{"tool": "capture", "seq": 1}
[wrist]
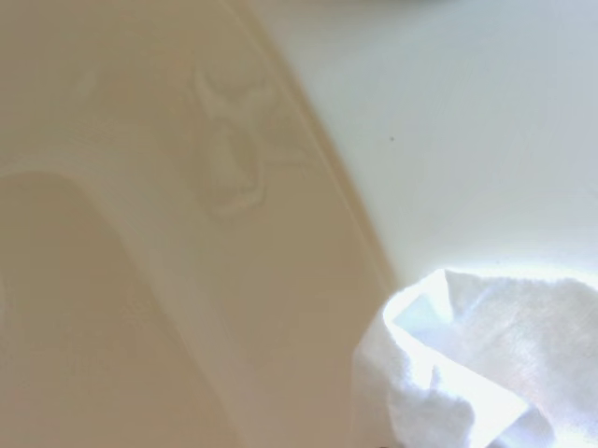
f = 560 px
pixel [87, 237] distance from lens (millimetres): 221
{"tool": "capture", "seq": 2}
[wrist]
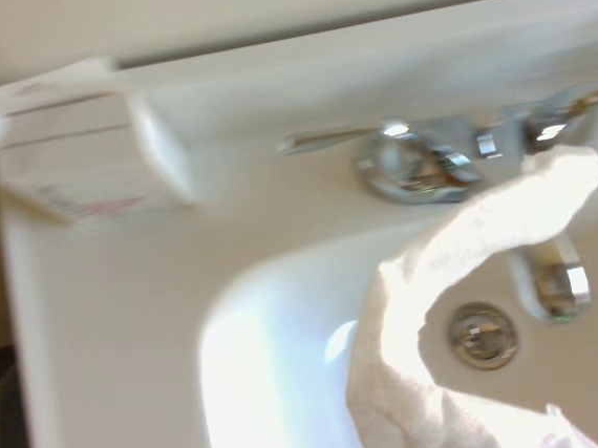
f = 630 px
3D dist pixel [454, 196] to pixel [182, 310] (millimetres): 238
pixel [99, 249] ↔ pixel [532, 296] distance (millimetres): 355
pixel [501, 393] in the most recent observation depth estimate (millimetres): 500
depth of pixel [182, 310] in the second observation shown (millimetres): 494
